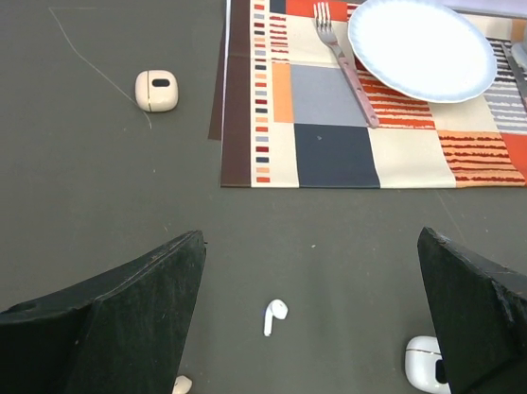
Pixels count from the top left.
Q1. Please report the distance between the fingertips and the white charging case near [156, 91]. [centimeters] Just the number.
A1. 33.3

Q2. How far away is the white earbud near [276, 309] from the hand's fingertips? [centimeters] Just the number.
A2. 19.9

